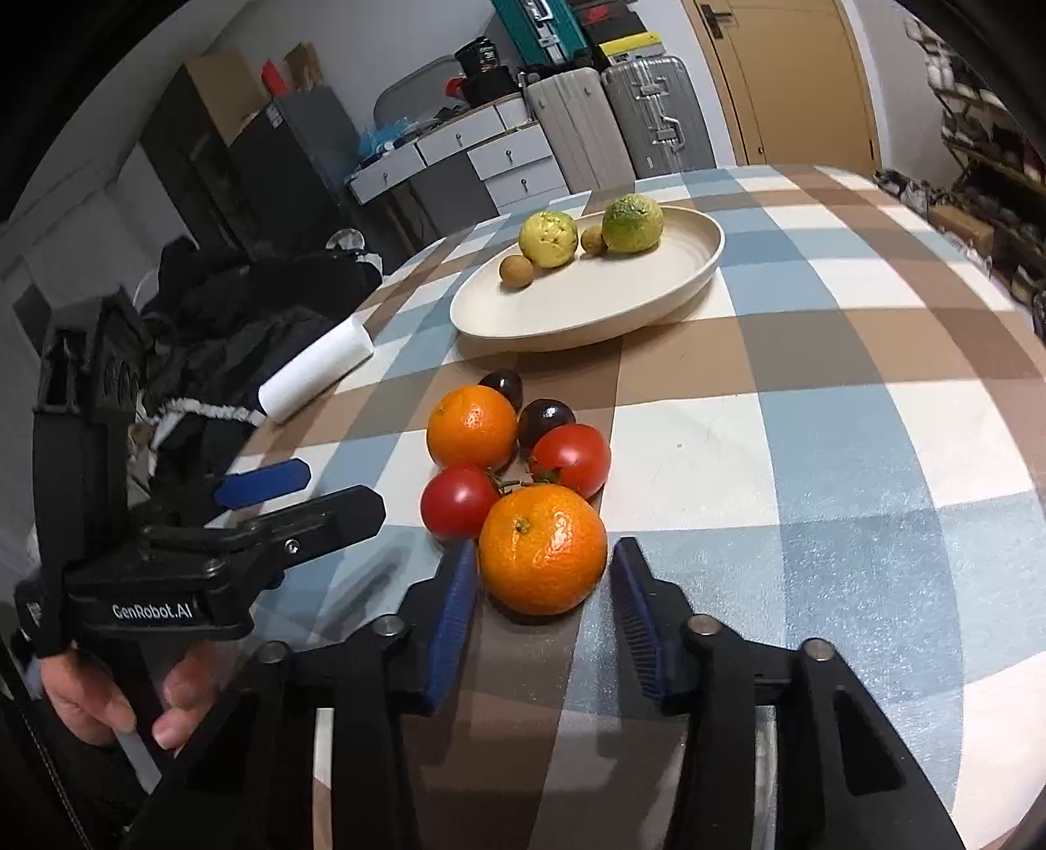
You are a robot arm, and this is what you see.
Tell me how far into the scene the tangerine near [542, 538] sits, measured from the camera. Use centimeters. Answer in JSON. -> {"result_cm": 11.0}
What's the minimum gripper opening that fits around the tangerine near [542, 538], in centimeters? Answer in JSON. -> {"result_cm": 3.8}
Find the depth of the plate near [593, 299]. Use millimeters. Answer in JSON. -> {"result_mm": 249}
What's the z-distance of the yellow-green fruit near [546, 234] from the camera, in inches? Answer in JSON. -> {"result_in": 10.9}
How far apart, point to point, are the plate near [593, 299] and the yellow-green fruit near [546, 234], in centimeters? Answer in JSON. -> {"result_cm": 7.9}
